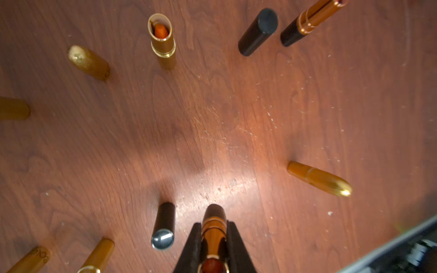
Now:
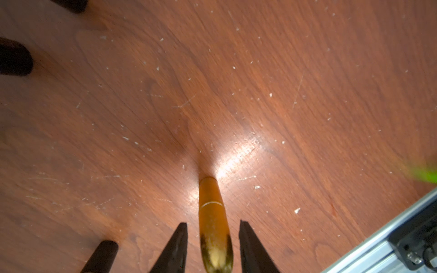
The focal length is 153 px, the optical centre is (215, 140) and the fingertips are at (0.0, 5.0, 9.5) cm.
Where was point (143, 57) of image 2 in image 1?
[299, 80]
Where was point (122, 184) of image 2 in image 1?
[250, 140]
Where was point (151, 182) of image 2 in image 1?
[265, 148]
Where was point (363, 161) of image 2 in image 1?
[370, 195]
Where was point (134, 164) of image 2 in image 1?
[263, 131]
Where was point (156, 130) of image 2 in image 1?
[285, 118]
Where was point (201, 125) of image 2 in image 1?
[306, 128]
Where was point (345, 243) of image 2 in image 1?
[346, 257]
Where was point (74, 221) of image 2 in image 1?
[207, 150]
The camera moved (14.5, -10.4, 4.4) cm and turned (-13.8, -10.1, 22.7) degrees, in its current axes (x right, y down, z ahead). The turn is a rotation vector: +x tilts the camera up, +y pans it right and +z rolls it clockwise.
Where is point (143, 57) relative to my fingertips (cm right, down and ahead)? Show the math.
Match in image 1: (299, 80)
Lens distortion: small
With the camera's turn undone = (299, 80) rotated by (13.8, 10.1, -22.7) degrees = (308, -24)
Shift in x = 308 - 143 = 165 px
Pixels from centre = 308 - 215 = 93 px
Depth = (focal length * move right - pixels from centre * move ahead) / shift = (153 * 14.5 - 93 * 4.4) / 165 = (2218.5 - 409.2) / 165 = 1809.3 / 165 = 11.0 cm
Right of the camera ~ -5.1 cm
Down from the camera ~ -5.6 cm
From the fingertips = (right, down, depth) - fingertips = (-5.1, -5.6, 11.0) - (0.0, 5.0, 9.5) = (-5.1, -10.6, 1.5) cm
Is that point where the fingertips would close? no
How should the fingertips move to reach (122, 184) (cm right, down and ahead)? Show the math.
Match in image 1: (250, 140)
Lens distortion: small
With the camera's turn undone = (250, 140) rotated by (13.8, 10.1, -22.7) degrees = (271, 81)
Shift in x = 271 - 122 = 149 px
Pixels from centre = 271 - 215 = 56 px
Depth = (focal length * move right - pixels from centre * move ahead) / shift = (153 * 14.5 - 56 * 4.4) / 149 = (2218.5 - 246.4) / 149 = 1972.1 / 149 = 13.2 cm
Right of the camera ~ -8.0 cm
Down from the camera ~ 3.5 cm
From the fingertips = (right, down, depth) - fingertips = (-8.0, 3.5, 13.2) - (0.0, 5.0, 9.5) = (-8.0, -1.5, 3.7) cm
Is that point where the fingertips would close? no
